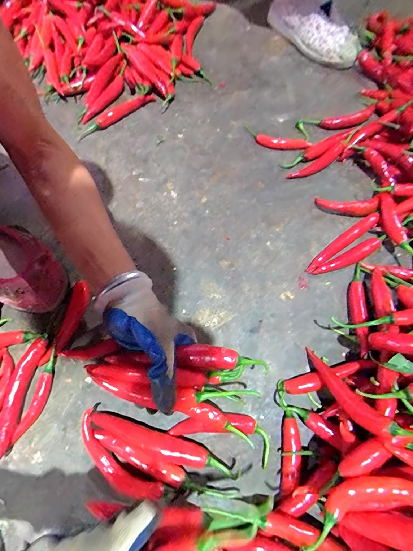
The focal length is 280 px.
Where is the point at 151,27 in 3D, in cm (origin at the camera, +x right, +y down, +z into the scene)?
(-12.1, -54.1, 60.8)

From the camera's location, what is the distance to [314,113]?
517mm

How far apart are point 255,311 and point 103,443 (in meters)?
0.239

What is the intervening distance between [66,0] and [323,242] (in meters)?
0.742

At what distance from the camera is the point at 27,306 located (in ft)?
1.205

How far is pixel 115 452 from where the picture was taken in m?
0.310

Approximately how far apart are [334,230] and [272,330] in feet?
0.588

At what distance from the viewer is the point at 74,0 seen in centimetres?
58.9

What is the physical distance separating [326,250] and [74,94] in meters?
0.561

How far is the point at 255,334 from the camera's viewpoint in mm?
368

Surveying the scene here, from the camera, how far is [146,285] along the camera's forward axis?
29.6 centimetres

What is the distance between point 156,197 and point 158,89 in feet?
0.796

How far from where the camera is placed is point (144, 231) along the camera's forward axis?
0.433 meters

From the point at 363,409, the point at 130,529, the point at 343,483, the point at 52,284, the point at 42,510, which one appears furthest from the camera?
the point at 52,284

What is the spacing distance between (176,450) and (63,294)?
0.818ft

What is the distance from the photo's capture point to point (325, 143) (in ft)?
1.516

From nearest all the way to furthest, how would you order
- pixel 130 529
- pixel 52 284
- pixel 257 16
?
pixel 130 529
pixel 52 284
pixel 257 16

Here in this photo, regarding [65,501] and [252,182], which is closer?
[65,501]

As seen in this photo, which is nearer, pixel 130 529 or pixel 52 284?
pixel 130 529

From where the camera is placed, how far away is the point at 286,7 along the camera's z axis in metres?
0.592

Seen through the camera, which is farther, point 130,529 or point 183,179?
point 183,179

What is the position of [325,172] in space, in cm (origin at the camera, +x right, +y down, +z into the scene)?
(19.6, -17.1, 46.0)

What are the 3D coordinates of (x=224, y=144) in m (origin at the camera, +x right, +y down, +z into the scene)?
(0.031, -0.232, 0.492)
